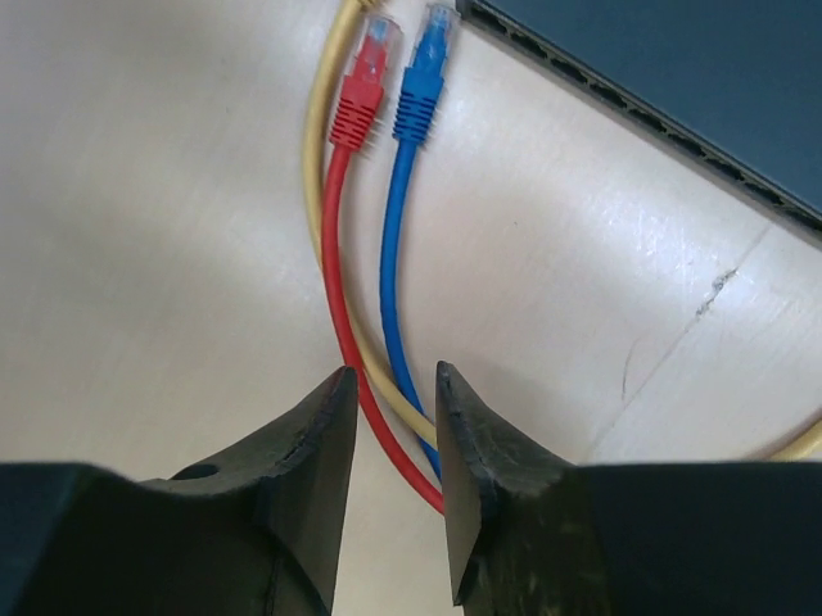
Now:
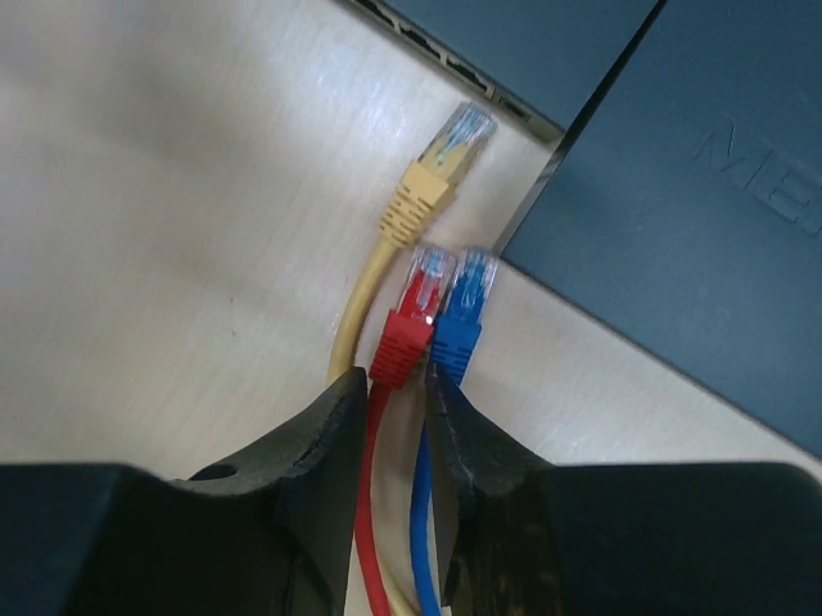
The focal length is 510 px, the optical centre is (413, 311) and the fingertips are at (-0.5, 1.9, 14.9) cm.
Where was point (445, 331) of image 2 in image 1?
[410, 82]
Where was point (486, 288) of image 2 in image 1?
[447, 43]
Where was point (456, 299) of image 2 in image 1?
[421, 52]
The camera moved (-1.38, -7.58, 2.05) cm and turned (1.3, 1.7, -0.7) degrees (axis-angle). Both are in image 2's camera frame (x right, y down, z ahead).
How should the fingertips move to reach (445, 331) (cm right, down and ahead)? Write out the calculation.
In image 1: (410, 82)
Lens distortion: small
Without the rotation = (410, 82) rotated by (-1.3, -1.7, 0.7) degrees = (398, 96)
Parallax in y = 96 - 331 = -235 px
Pixels from centre = 96 - 311 = -215 px
Depth = (focal length · move down - pixels from centre · move ahead) / parallax = (510 · (-7.58) - (-215) · 2.05) / (-235) = (-3865.8 - (-440.75)) / (-235) = -3425.05 / (-235) = 14.6 cm
Right of the camera = (x - centre x) · depth / focal length = (445 - 413) · 14.6 / 510 = 0.9 cm
Down from the camera = (y - centre y) · depth / focal length = (331 - 311) · 14.6 / 510 = 0.6 cm
From the fingertips = (right, down, depth) - fingertips = (0.9, 0.6, 14.6) - (-0.5, 1.9, 14.9) = (1.4, -1.3, -0.3) cm
If I closed now, would that point be between the fingertips? maybe
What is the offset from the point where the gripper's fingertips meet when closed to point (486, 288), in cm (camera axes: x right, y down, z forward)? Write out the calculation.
In image 1: (447, 43)
Lens distortion: small
Without the rotation = (447, 43) rotated by (-1.3, -1.7, 0.7) degrees = (435, 58)
Parallax in y = 58 - 288 = -230 px
Pixels from centre = 58 - 311 = -253 px
Depth = (focal length · move down - pixels from centre · move ahead) / parallax = (510 · (-7.58) - (-253) · 2.05) / (-230) = (-3865.8 - (-518.65)) / (-230) = -3347.15 / (-230) = 14.6 cm
Right of the camera = (x - centre x) · depth / focal length = (486 - 413) · 14.6 / 510 = 2.1 cm
Down from the camera = (y - centre y) · depth / focal length = (288 - 311) · 14.6 / 510 = -0.7 cm
From the fingertips = (right, down, depth) - fingertips = (2.1, -0.7, 14.6) - (-0.5, 1.9, 14.9) = (2.6, -2.6, -0.3) cm
If I closed now, would that point be between the fingertips? no
